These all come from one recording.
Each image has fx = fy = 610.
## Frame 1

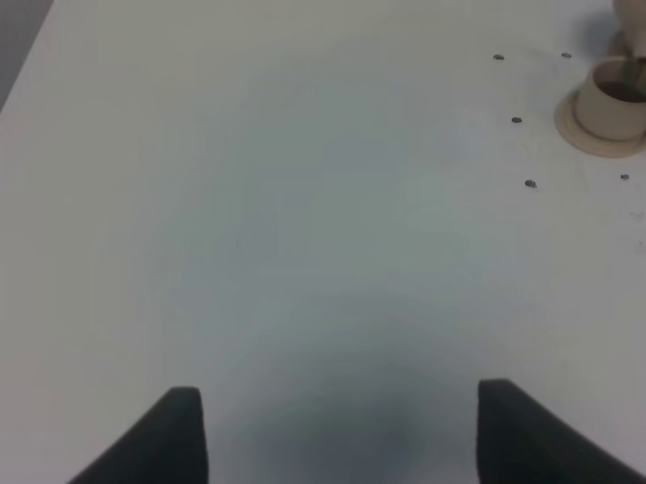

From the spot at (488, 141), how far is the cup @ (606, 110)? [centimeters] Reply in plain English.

7 centimeters

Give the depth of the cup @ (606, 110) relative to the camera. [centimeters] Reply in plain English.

It's 37 centimeters away.

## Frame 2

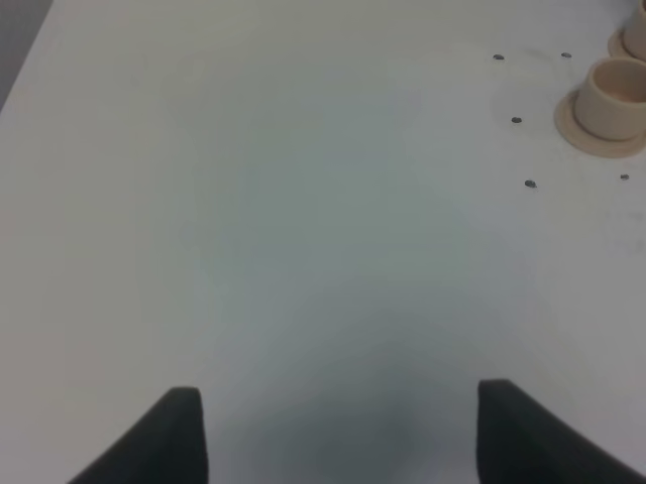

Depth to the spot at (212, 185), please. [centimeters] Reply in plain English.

The depth is 38 centimeters.

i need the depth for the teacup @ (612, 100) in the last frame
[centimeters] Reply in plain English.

It's roughly 36 centimeters from the lens.

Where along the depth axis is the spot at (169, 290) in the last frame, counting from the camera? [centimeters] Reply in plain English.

The spot at (169, 290) in the last frame sits about 33 centimeters away.

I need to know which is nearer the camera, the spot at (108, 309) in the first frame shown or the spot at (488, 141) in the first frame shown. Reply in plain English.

the spot at (108, 309) in the first frame shown

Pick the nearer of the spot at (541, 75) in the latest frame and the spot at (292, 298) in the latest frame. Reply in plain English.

The spot at (292, 298) in the latest frame is nearer.

